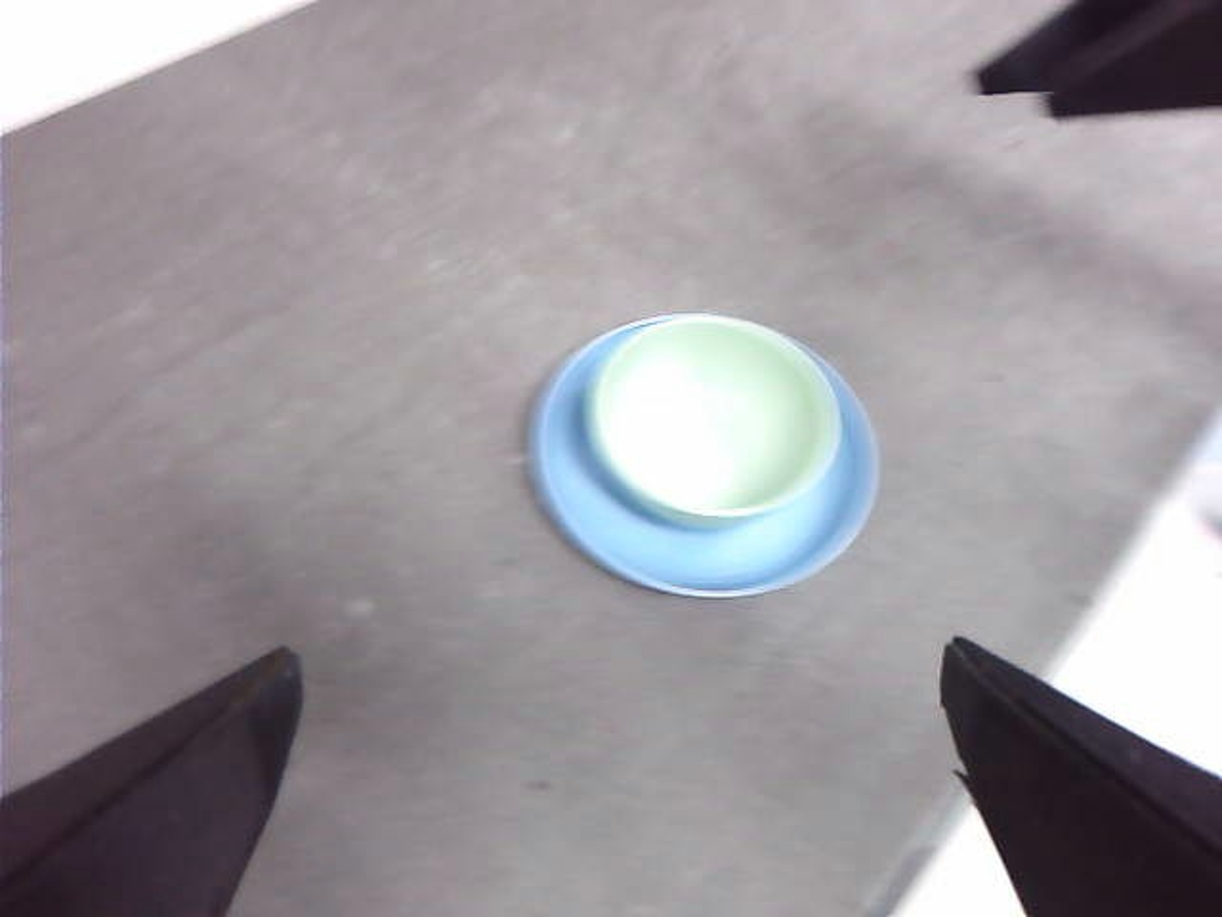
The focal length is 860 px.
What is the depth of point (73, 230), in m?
0.611
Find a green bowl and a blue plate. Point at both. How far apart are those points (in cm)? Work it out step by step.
Green bowl: pixel (715, 415), depth ~ 54.6 cm
Blue plate: pixel (770, 553), depth ~ 49.2 cm
Offset in the image plane ~ 8.5 cm
Depth offset = 54.6 - 49.2 = 5.4 cm
Distance = sqrt(offset in the image plane**2 + depth offset**2) = sqrt(8.5**2 + 5.4**2) = 10.1 cm
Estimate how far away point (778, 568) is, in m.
0.487
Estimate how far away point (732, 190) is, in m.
0.674
